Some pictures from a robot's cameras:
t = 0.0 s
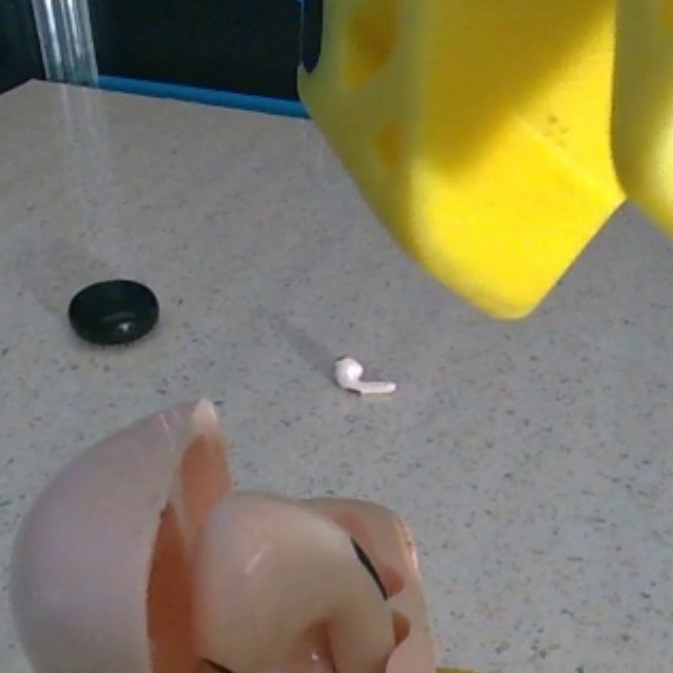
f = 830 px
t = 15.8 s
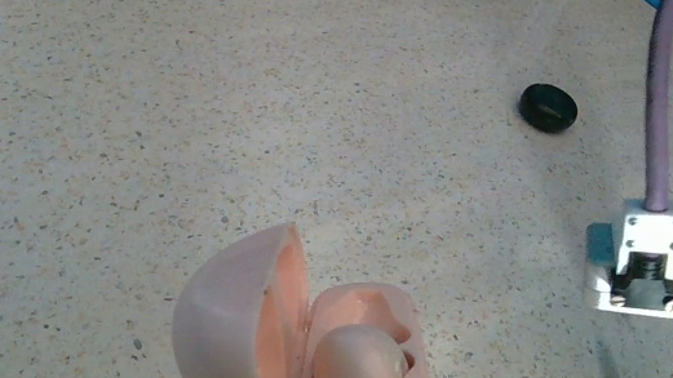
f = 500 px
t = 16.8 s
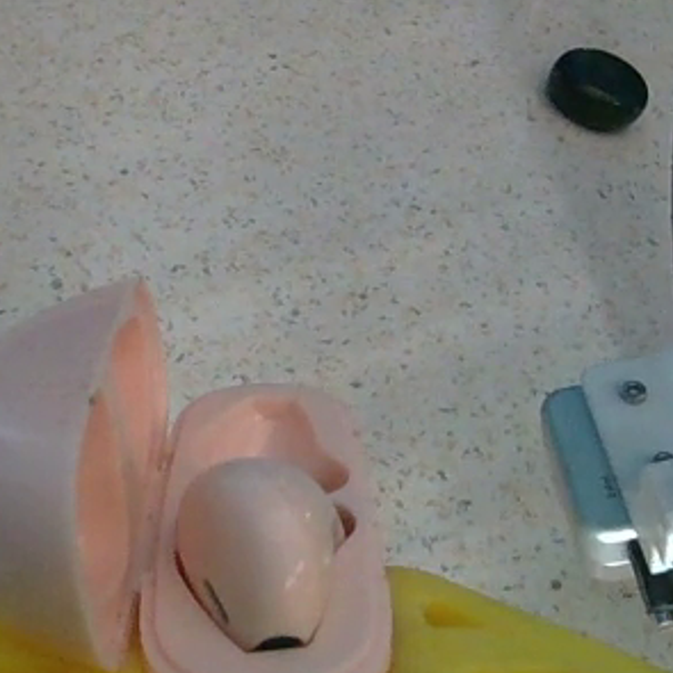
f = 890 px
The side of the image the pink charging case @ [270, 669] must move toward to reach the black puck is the right.
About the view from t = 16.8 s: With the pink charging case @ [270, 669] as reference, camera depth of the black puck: farther.
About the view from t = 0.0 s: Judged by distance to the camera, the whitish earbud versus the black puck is closer.
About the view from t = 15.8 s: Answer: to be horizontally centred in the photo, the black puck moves left.
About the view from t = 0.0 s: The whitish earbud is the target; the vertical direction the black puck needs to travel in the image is down.
